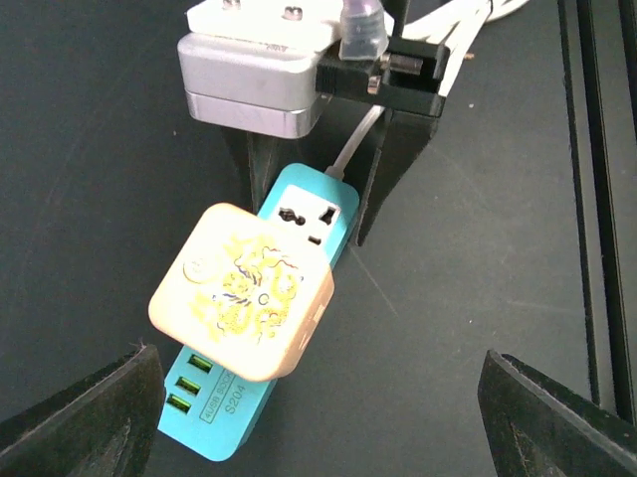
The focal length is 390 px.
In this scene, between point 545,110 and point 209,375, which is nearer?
point 209,375

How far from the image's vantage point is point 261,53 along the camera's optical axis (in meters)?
0.117

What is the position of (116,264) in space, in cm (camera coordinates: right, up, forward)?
(-12.5, -1.6, 24.3)

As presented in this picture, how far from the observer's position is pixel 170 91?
0.272 metres

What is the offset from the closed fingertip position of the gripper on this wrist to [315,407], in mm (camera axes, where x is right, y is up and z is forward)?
(-3, -62, 123)

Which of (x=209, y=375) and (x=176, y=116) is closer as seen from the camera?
(x=209, y=375)

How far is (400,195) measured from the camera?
248 mm

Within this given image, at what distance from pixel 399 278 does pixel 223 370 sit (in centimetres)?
11.3

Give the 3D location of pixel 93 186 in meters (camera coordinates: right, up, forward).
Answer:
(-0.148, 0.035, 0.256)

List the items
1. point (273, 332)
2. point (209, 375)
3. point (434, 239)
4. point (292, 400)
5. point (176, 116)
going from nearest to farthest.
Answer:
point (273, 332) → point (209, 375) → point (292, 400) → point (434, 239) → point (176, 116)

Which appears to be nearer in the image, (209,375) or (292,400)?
(209,375)

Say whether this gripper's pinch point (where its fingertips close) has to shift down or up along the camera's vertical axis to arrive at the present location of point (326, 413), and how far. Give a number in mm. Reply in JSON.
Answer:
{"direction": "down", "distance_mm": 65}

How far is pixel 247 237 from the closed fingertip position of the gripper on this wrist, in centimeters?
7.0

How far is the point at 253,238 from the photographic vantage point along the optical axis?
14.9cm

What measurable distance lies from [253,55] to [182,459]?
210mm

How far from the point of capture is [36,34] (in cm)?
28.8

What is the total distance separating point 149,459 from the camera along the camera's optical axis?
215 millimetres

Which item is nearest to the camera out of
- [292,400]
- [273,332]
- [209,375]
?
[273,332]

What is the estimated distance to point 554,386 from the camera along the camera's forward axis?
0.075 meters

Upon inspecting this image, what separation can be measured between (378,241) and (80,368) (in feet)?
0.631

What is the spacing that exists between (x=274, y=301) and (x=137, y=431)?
0.218 feet

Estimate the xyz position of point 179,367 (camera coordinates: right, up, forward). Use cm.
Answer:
(-6.7, -6.2, 18.8)

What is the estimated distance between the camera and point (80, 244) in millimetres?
247

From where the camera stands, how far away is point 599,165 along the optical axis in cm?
24.7

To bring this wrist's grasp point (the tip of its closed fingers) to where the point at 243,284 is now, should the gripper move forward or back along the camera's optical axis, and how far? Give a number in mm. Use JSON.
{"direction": "forward", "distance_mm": 50}

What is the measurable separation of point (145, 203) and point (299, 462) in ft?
0.595

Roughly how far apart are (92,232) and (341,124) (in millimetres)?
176
